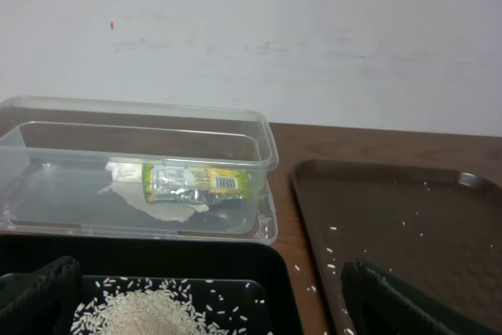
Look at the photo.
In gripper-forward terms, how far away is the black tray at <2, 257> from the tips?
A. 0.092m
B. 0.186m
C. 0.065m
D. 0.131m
D
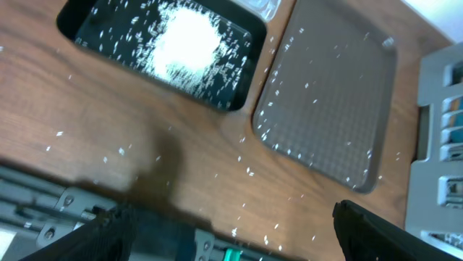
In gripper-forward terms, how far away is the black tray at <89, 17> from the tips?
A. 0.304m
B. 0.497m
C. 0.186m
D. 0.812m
A
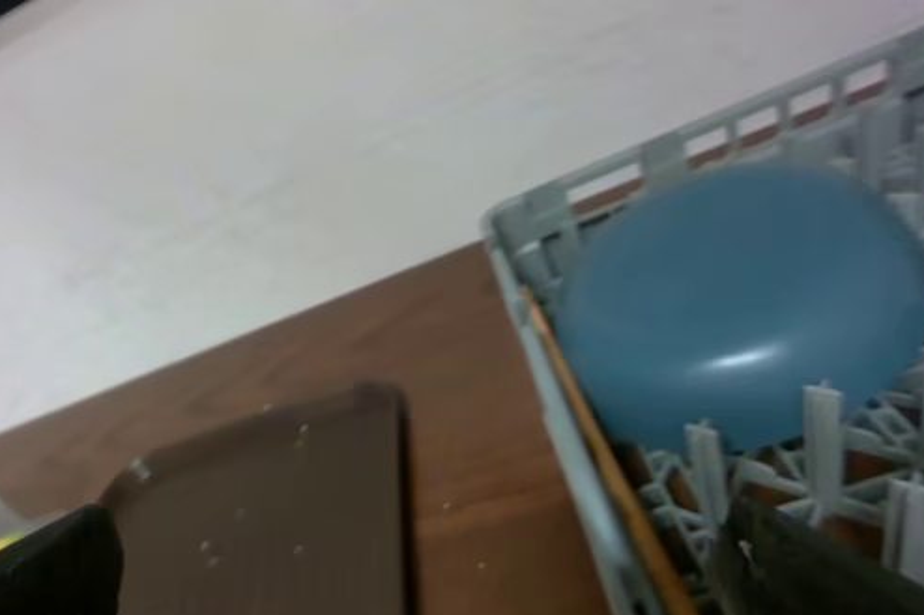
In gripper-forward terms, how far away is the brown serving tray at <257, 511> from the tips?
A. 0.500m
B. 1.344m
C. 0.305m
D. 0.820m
C
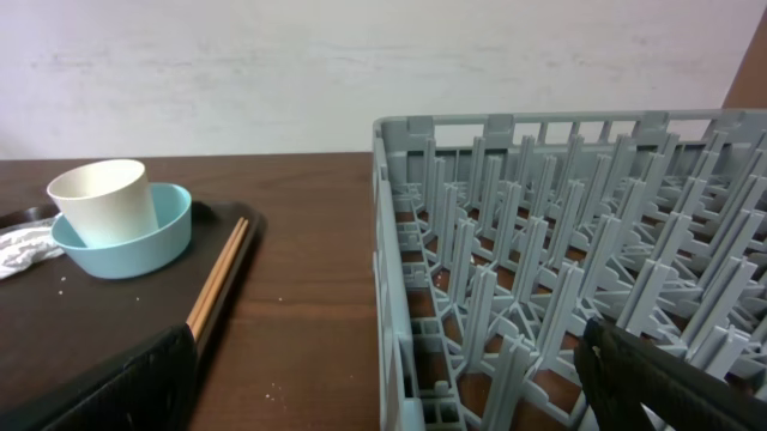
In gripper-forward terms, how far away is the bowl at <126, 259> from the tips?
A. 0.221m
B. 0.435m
A
